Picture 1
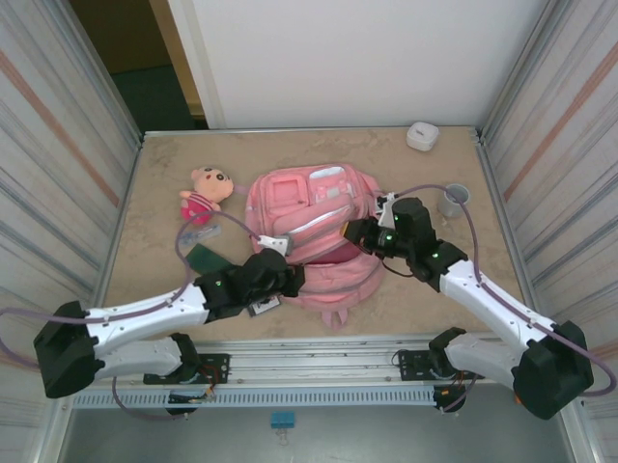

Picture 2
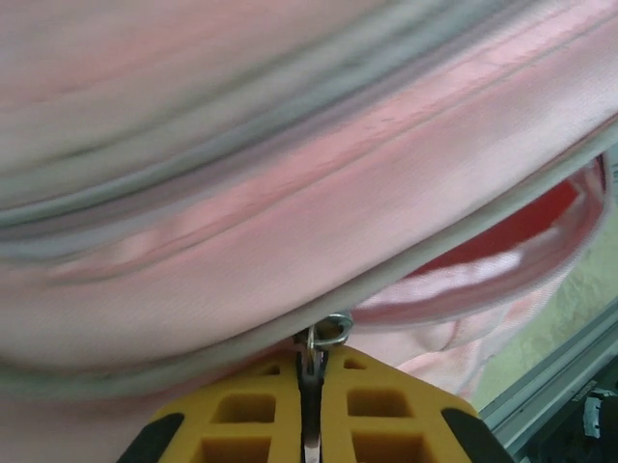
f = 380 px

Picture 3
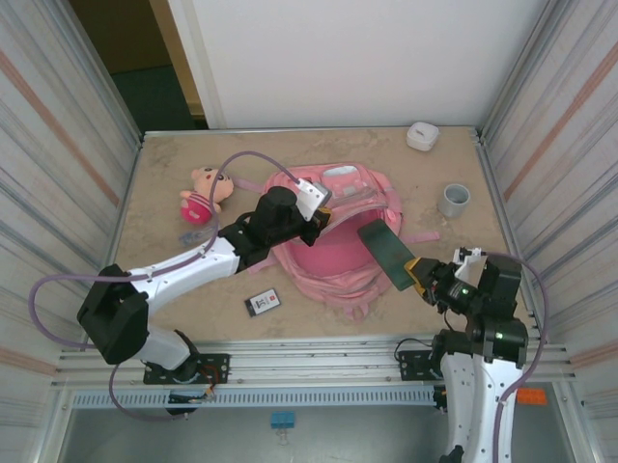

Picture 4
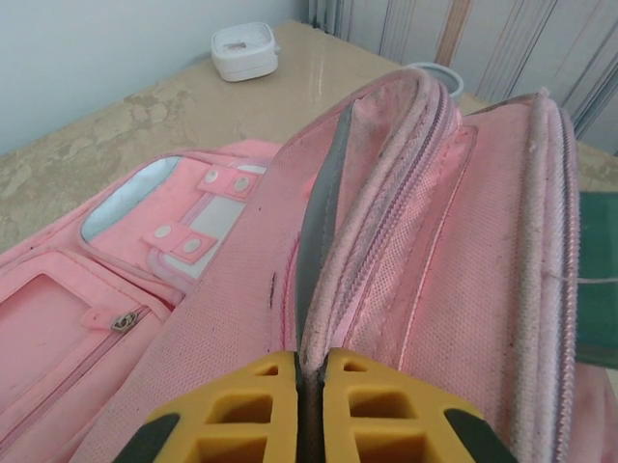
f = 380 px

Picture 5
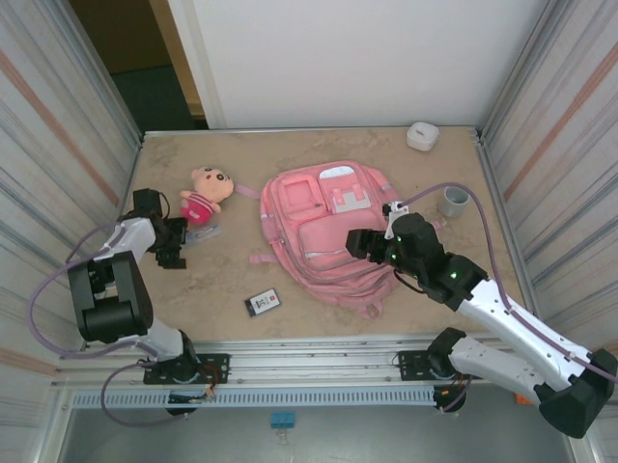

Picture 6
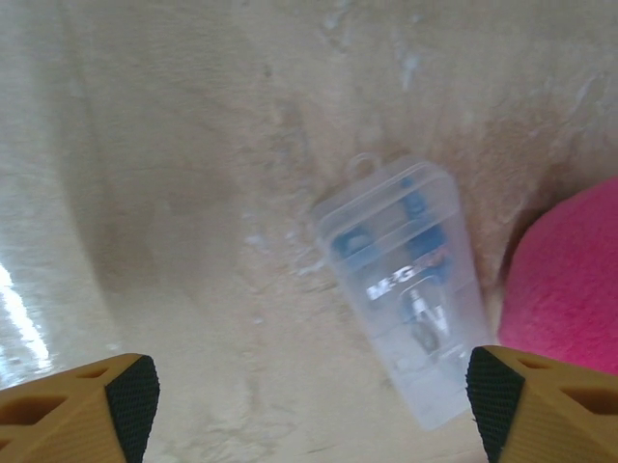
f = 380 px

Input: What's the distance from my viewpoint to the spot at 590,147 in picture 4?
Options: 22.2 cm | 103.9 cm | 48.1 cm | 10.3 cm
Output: 48.1 cm
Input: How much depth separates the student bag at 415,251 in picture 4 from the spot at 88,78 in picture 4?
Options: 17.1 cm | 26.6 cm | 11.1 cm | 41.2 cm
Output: 41.2 cm
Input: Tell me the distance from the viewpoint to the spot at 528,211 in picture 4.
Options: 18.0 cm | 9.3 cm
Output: 9.3 cm
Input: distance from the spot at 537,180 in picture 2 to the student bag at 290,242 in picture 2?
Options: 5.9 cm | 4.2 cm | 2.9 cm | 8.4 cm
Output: 5.9 cm
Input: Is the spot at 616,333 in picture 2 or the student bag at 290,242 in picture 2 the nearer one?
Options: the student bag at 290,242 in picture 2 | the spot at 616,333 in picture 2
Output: the student bag at 290,242 in picture 2
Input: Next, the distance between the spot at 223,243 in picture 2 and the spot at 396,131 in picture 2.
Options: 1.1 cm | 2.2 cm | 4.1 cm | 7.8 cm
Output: 4.1 cm
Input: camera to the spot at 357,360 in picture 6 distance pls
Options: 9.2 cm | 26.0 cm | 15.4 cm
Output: 15.4 cm
